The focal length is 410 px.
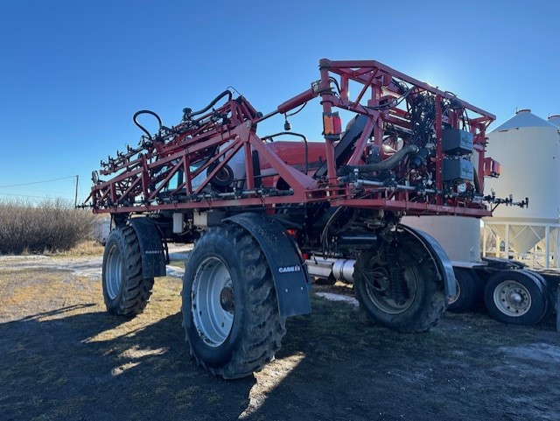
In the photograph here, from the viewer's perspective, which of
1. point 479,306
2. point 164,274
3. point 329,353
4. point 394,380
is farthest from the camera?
point 479,306

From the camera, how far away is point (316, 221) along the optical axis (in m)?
4.54

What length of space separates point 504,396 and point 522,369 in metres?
0.91

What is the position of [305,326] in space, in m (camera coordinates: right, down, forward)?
(0.36, 1.59, 5.70)

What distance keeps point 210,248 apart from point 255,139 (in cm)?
119

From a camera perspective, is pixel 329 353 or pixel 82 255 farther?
pixel 82 255

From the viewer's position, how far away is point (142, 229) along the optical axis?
19.7 feet

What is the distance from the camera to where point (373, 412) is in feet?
10.3

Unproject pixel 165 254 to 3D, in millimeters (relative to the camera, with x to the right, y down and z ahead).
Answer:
(-1762, 675, 6379)

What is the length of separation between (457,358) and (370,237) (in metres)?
1.59

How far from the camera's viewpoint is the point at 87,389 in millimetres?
3586

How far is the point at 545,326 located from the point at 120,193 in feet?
24.2

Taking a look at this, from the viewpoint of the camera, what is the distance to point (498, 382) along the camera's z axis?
385 cm

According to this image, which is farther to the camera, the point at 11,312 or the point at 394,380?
the point at 11,312

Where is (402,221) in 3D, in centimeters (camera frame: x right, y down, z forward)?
(276, 25, 927)

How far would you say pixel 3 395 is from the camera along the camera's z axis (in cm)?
345

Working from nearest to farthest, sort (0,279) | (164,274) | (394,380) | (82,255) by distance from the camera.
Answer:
(394,380), (164,274), (0,279), (82,255)

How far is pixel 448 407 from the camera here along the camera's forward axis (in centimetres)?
327

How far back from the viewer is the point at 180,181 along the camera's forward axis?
6176mm

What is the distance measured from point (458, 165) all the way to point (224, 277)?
8.79 feet

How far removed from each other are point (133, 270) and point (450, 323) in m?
4.74

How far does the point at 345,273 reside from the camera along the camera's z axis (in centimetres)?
893

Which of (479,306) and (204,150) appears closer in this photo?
(204,150)
